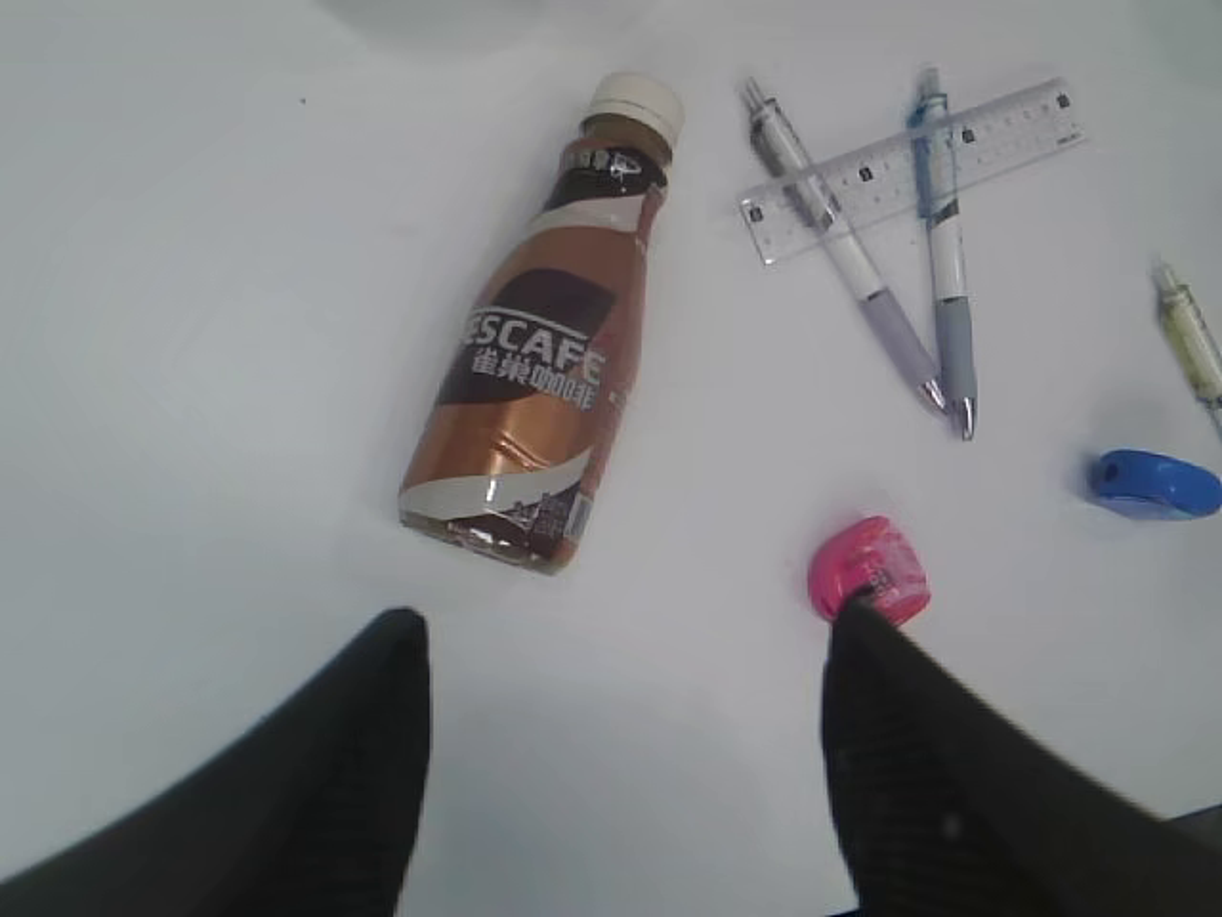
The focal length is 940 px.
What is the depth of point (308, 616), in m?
0.306
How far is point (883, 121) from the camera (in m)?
0.380
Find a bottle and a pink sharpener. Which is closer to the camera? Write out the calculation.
Bottle: at (503, 478), depth: about 26.9 cm
Pink sharpener: at (871, 554), depth: about 34.3 cm
Compare the depths: 26.9 < 34.3
Answer: bottle
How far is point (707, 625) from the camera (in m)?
0.341
